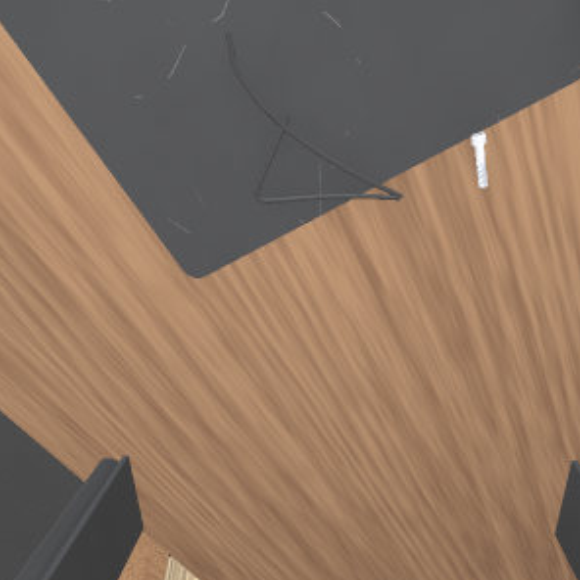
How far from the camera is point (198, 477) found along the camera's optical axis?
490 millimetres

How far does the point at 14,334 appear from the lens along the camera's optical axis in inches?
16.40

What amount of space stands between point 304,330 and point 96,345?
162mm

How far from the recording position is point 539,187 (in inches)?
14.65

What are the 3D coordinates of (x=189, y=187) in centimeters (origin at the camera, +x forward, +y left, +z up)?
(36.7, 6.5, 6.4)

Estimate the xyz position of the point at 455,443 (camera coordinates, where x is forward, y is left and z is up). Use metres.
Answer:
(0.479, -0.157, -0.146)

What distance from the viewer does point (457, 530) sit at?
53.7 cm

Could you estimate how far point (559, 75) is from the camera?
1.114 ft

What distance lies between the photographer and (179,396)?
44.7 centimetres

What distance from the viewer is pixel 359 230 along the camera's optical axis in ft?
1.260

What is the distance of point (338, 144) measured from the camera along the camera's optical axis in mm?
356
